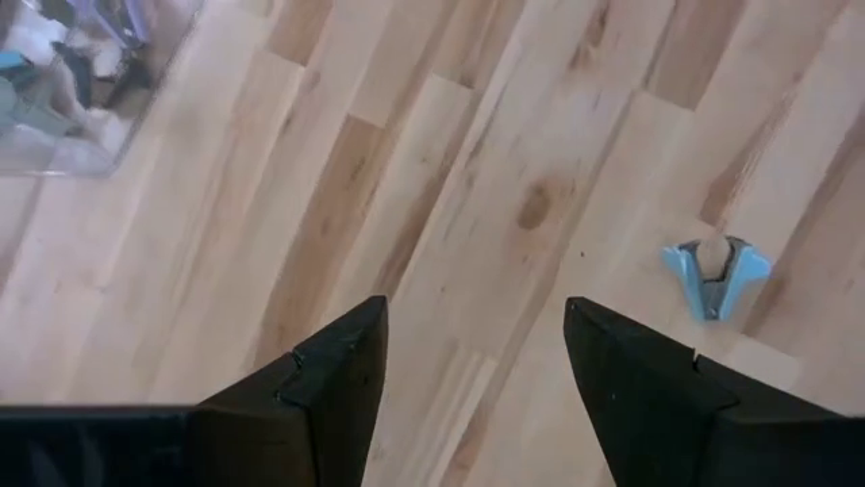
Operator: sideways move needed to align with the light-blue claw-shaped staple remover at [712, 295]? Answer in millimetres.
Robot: right 166
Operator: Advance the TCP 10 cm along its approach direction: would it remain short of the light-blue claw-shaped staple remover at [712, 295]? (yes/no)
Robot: yes
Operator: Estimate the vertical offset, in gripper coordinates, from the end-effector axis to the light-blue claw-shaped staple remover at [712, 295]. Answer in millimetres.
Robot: down 68
